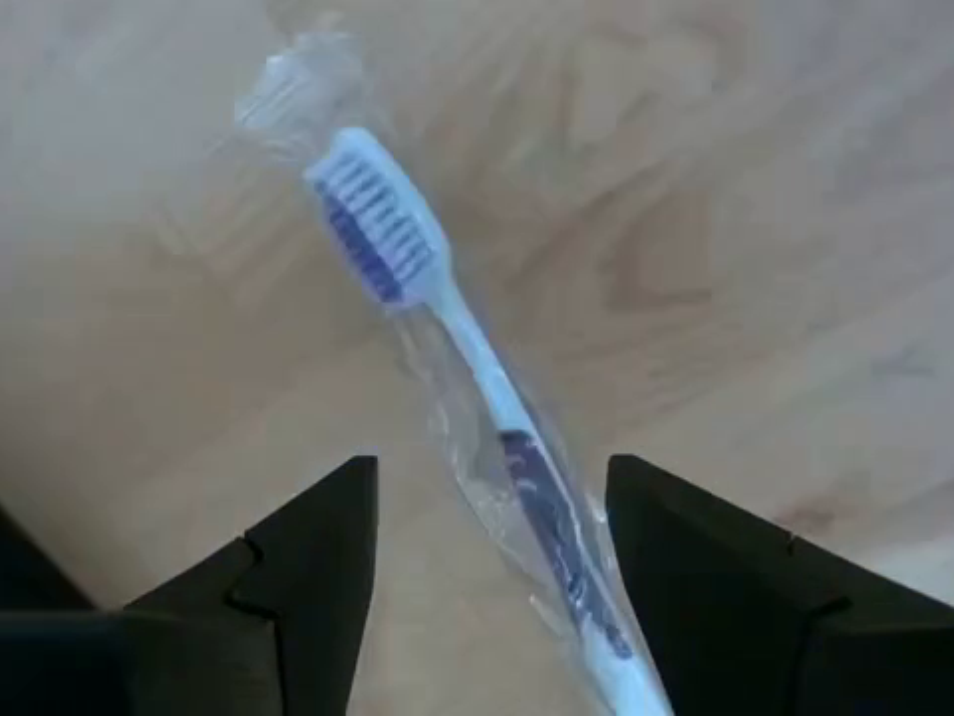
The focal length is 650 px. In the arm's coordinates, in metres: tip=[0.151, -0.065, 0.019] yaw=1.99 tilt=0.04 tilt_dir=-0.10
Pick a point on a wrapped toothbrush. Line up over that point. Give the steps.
Wrapped toothbrush: at (456, 368)
Going straight down, the gripper lands at: (481, 400)
Gap right in the image ≈ -0.005 m
Gap up in the image ≈ 0.007 m
Image right, in the arm's axes = (cos(yaw), sin(yaw)) = (cos(1.99), sin(1.99)) = (-0.407, 0.913)
Image up, in the arm's axes = (-sin(yaw), cos(yaw)) = (-0.913, -0.407)
Move = gap right × image right + gap up × image up = -0.005 × (-0.407, 0.913) + 0.007 × (-0.913, -0.407) = (-0.004, -0.007) m
Goal = tip + move = (0.151, -0.065) + (-0.004, -0.007) = (0.147, -0.072) m
Distance to move = √((-0.004)² + (-0.007)²) = 0.008 m
Lined up to begin with (within 0.02 m)? 0.008 < 0.02, so yes
